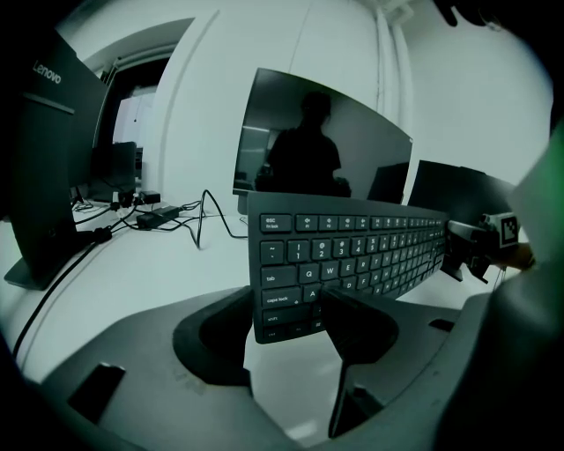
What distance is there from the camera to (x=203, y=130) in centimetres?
41.8

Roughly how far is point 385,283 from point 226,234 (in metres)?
0.34

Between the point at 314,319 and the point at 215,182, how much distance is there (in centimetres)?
55.9

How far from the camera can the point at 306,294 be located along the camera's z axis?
0.09 metres

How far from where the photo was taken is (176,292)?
0.14 meters

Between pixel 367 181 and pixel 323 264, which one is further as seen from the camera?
pixel 367 181

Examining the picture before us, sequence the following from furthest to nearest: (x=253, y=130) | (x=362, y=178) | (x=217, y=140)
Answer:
(x=217, y=140) → (x=362, y=178) → (x=253, y=130)

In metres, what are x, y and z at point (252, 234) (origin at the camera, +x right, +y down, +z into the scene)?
(-0.021, 0.007, 0.084)

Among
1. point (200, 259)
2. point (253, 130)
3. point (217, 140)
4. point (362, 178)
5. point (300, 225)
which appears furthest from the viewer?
point (217, 140)

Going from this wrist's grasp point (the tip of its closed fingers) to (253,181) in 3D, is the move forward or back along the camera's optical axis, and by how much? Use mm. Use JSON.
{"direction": "forward", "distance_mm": 221}

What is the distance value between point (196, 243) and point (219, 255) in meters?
0.07

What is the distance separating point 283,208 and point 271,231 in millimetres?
17

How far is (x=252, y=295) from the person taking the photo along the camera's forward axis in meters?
0.09

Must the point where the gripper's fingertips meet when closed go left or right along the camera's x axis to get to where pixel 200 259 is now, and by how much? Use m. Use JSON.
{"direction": "left", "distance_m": 0.166}

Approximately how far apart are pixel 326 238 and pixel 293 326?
0.08 metres

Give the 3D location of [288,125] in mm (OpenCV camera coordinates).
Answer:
(9, -256, 296)

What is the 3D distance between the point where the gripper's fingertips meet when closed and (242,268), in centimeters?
14.7

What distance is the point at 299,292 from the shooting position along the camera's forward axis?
0.09 meters

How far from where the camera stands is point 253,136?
29.2cm

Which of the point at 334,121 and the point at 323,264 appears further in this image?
the point at 334,121

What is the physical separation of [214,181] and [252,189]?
0.866 ft

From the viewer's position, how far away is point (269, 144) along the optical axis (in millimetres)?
306

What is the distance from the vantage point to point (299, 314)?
0.09m

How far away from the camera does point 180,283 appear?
6.20 inches

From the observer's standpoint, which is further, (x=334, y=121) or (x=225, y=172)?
(x=225, y=172)

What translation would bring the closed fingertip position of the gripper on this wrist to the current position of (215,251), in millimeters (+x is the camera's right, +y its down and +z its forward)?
(-152, 3, 145)

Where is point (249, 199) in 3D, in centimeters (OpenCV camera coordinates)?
(-2.3, -1.6, 8.3)
